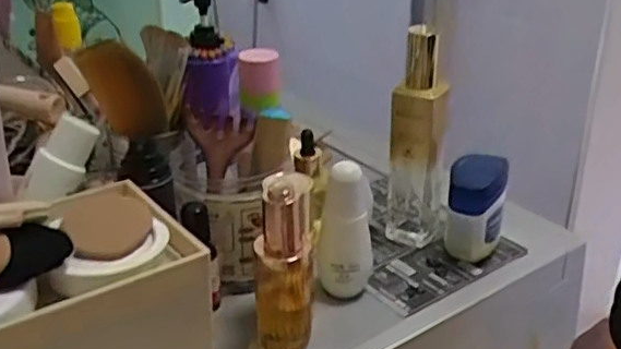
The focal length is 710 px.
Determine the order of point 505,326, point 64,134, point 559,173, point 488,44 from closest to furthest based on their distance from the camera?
point 64,134
point 505,326
point 488,44
point 559,173

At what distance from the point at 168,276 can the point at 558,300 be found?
39.8cm

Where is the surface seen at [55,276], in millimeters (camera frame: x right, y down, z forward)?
(-133, 53, 368)

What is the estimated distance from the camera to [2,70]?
3.099ft

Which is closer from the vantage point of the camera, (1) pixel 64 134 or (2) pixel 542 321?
(1) pixel 64 134

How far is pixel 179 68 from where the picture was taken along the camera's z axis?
24.78 inches

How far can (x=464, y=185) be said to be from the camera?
0.573 m

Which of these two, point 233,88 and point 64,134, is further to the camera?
point 233,88

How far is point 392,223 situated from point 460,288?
99 millimetres

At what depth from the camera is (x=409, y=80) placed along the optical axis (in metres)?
0.572

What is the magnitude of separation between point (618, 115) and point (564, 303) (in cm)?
91.5

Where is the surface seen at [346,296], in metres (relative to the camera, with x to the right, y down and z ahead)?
(0.028, 0.096, 0.562)

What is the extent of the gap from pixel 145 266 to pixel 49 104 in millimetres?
319

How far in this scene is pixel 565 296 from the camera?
646 mm

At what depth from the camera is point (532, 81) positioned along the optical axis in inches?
61.67

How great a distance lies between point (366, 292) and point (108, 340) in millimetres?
241

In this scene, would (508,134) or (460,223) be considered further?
(508,134)

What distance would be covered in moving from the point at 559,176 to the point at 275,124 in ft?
4.076

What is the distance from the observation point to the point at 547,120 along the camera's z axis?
1.623m

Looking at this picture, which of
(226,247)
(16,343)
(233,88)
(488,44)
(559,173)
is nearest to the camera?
(16,343)

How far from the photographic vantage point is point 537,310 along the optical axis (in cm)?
61.9

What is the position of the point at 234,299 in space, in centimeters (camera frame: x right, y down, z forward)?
(-6.0, 9.9, 56.3)

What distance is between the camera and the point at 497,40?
1471 mm
